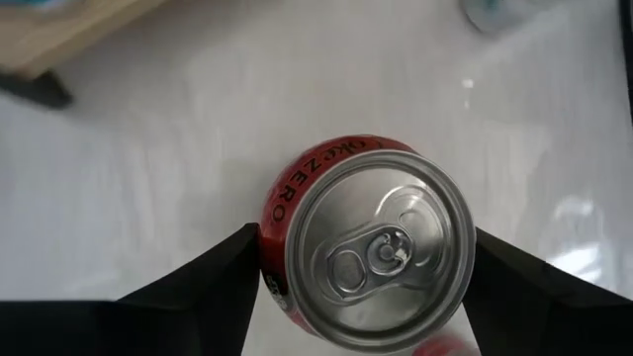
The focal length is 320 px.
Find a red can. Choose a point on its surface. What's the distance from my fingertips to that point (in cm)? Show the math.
Where the fingertips would meet: pixel (349, 236), depth ≈ 11.0 cm
Red can: pixel (368, 242), depth ≈ 8.5 cm
Ahead = object depth - fingertip depth = 8.5 - 11.0 = -2.5 cm
Right of the fingertips ≈ 0.3 cm
Down from the fingertips ≈ -0.3 cm
Straight-line distance = √(ahead² + right² + down²) = √((-2.5)² + 0.3² + (-0.3)²) = 2.5 cm
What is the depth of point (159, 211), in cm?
18.3
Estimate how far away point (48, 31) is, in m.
0.13
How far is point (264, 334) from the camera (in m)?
0.20
